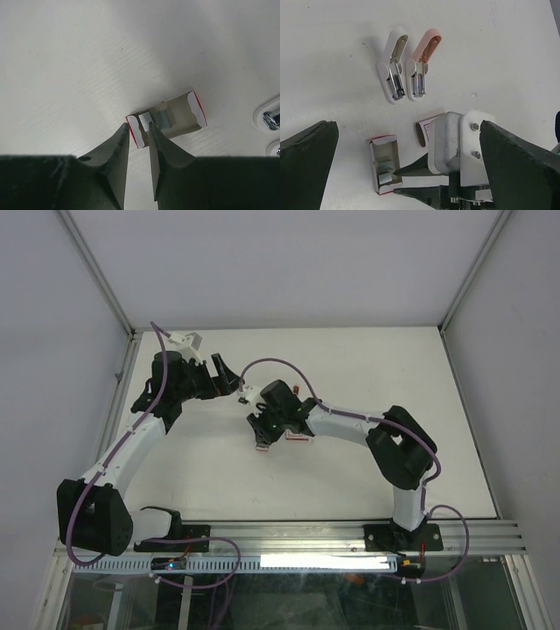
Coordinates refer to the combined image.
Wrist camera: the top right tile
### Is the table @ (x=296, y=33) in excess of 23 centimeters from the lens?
Yes.

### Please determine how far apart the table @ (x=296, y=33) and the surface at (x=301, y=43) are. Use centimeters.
About 1.3 centimeters apart.

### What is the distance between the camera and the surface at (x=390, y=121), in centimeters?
About 37.1 centimeters.

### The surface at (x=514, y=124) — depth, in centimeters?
Maybe 55.0 centimeters.

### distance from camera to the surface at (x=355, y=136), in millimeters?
The surface at (x=355, y=136) sits about 336 millimeters away.

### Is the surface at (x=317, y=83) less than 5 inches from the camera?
No.

